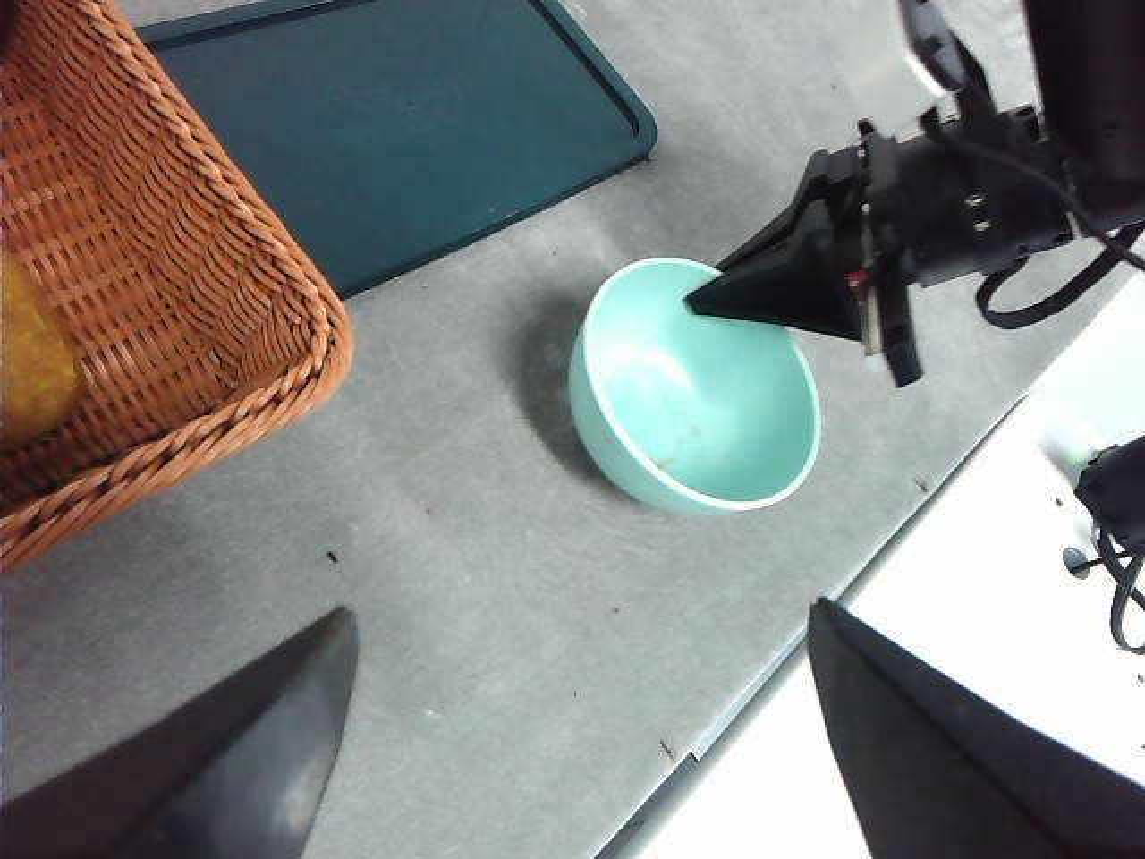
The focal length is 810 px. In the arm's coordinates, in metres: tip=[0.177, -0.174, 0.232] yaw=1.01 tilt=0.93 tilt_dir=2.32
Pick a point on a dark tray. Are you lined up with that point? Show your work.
Dark tray: at (403, 129)
Spot straight below the gripper: (402, 793)
Offset right in the picture ~ -0.037 m
Offset up in the picture ~ 0.310 m
Picture right, in the arm's axes = (cos(yaw), sin(yaw)) = (cos(1.01), sin(1.01)) = (0.532, 0.847)
Picture up, in the arm's axes = (-sin(yaw), cos(yaw)) = (-0.847, 0.532)
Move = offset right * picture right + offset up * picture up = -0.037 * (0.532, 0.847) + 0.310 * (-0.847, 0.532) = (-0.282, 0.134) m
New position = tip + move = (0.177, -0.174) + (-0.282, 0.134) = (-0.105, -0.040) m
Distance to move = sqrt((-0.282)**2 + 0.134**2) = 0.312 m
Lined up (within 0.02 m)? 0.312 >= 0.02, so no
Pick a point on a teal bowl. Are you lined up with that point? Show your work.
Teal bowl: at (693, 407)
Spot straight below the gripper: (402, 793)
Offset right in the picture ~ 0.122 m
Offset up in the picture ~ 0.180 m
Picture right, in the arm's axes = (cos(yaw), sin(yaw)) = (cos(1.01), sin(1.01)) = (0.532, 0.847)
Picture up, in the arm's axes = (-sin(yaw), cos(yaw)) = (-0.847, 0.532)
Move = offset right * picture right + offset up * picture up = 0.122 * (0.532, 0.847) + 0.180 * (-0.847, 0.532) = (-0.088, 0.199) m
New position = tip + move = (0.177, -0.174) + (-0.088, 0.199) = (0.089, 0.025) m
Distance to move = sqrt((-0.088)**2 + 0.199**2) = 0.218 m
Lined up (within 0.02 m)? 0.218 >= 0.02, so no
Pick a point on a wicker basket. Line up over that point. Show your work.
Wicker basket: at (212, 335)
Spot straight below the gripper: (402, 793)
Offset right in the picture ~ -0.097 m
Offset up in the picture ~ 0.162 m
Picture right, in the arm's axes = (cos(yaw), sin(yaw)) = (cos(1.01), sin(1.01)) = (0.532, 0.847)
Picture up, in the arm's axes = (-sin(yaw), cos(yaw)) = (-0.847, 0.532)
Move = offset right * picture right + offset up * picture up = -0.097 * (0.532, 0.847) + 0.162 * (-0.847, 0.532) = (-0.189, 0.004) m
New position = tip + move = (0.177, -0.174) + (-0.189, 0.004) = (-0.012, -0.170) m
Distance to move = sqrt((-0.189)**2 + 0.004**2) = 0.189 m
Lined up already (within 0.02 m)? 0.189 >= 0.02, so no
